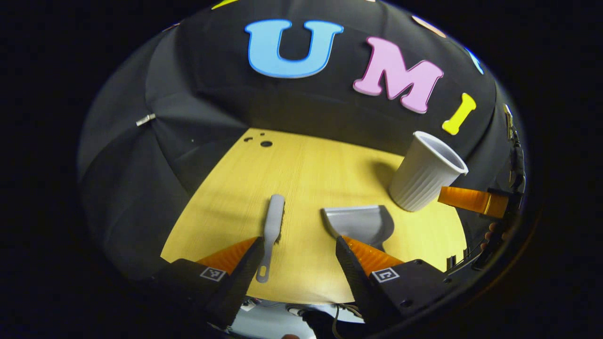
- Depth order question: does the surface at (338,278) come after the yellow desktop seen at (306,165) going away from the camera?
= No
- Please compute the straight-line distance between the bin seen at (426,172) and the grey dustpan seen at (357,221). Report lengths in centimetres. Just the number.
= 25.3
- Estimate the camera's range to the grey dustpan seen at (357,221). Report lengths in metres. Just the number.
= 0.380
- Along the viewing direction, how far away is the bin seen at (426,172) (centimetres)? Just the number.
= 30.6
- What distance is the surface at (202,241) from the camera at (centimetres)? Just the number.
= 29.2
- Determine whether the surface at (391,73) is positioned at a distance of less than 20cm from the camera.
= No
